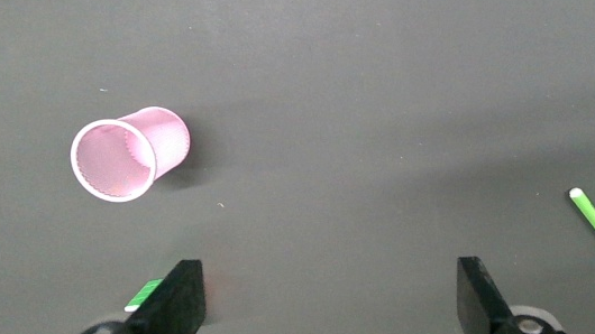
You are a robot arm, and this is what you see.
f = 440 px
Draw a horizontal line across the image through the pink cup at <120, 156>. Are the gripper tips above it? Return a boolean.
False.
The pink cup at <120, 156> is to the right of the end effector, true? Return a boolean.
False
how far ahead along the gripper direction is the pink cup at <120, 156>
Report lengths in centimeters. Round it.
~34 centimeters.
